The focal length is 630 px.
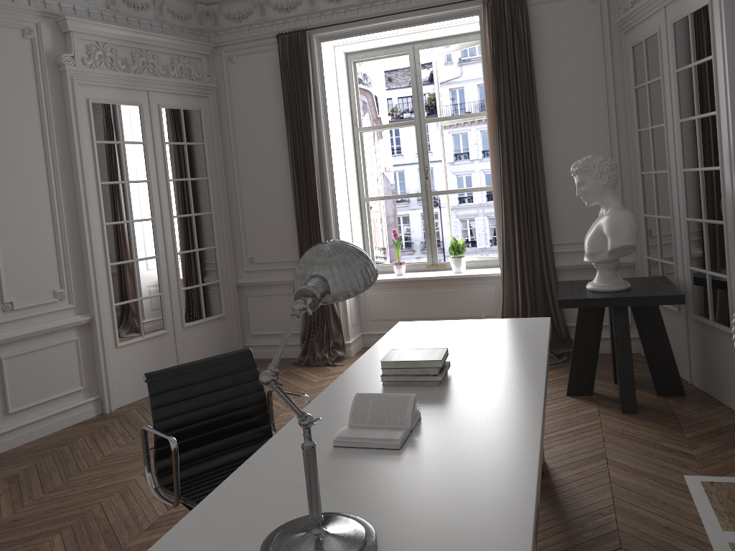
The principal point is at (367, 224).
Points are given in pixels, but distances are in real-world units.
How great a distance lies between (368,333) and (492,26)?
3136 mm

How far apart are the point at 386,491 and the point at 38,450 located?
3.63 metres

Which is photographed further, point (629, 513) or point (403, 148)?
point (403, 148)

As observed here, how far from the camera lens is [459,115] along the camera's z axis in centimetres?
630

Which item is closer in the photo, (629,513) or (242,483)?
(242,483)

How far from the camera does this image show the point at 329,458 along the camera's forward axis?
197 cm

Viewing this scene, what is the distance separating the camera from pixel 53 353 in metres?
4.78

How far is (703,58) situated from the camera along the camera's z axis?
154 inches

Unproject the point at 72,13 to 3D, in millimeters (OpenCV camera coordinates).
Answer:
(-2355, -1685, 5071)

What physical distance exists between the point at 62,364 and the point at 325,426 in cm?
340

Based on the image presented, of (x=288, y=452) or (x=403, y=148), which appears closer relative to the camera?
(x=288, y=452)

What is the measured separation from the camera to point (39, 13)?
4840 millimetres

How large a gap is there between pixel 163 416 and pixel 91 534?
1153 millimetres

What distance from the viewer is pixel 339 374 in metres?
5.55

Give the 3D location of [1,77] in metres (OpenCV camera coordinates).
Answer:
(-2.64, -1.05, 4.57)

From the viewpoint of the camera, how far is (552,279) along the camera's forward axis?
5407 mm

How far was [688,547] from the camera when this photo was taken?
8.45ft

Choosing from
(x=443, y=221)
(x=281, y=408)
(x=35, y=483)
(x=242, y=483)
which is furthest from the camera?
(x=443, y=221)

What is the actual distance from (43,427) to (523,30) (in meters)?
4.88

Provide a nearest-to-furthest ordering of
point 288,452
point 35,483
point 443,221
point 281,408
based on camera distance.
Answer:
point 288,452
point 35,483
point 281,408
point 443,221

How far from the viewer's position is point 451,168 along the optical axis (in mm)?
9252

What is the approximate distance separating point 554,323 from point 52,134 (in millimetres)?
4331

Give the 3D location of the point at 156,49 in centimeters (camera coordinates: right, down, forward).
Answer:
(-188, -155, 565)
